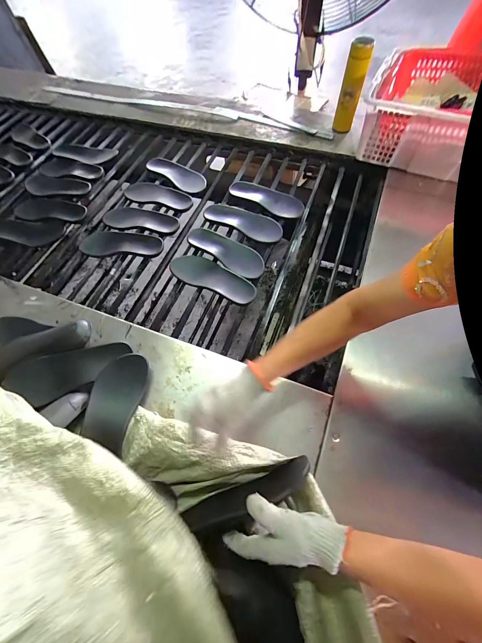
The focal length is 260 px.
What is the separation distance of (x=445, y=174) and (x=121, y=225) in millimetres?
966

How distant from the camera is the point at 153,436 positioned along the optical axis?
0.484 metres

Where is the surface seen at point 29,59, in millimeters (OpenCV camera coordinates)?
(-1481, -1837, 1848)

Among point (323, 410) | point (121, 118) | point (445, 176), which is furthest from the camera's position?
point (121, 118)

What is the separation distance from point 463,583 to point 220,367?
443mm

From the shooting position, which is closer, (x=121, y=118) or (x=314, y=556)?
(x=314, y=556)

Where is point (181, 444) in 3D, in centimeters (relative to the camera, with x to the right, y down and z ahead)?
(-10.7, 22.0, 47.1)

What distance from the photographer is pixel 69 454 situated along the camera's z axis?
1.234ft

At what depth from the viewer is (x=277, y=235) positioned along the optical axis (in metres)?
0.755

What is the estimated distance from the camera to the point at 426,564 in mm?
310

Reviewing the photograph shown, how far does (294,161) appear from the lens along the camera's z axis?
943 millimetres

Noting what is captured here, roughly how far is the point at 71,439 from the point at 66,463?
3.1 centimetres

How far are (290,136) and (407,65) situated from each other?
0.374 metres

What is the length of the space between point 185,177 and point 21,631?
1.030 meters

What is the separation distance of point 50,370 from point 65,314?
17.5 cm

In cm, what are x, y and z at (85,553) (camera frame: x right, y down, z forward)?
(-18.4, 27.4, 31.2)

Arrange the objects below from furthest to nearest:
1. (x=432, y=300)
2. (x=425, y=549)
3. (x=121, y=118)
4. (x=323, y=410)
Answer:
(x=121, y=118)
(x=323, y=410)
(x=425, y=549)
(x=432, y=300)

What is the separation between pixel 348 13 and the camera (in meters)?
0.917

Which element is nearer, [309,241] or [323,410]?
[323,410]

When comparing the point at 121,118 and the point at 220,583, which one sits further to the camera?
the point at 121,118

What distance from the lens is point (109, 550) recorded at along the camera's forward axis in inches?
12.52

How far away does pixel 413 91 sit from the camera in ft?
2.791

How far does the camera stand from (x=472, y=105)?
810mm
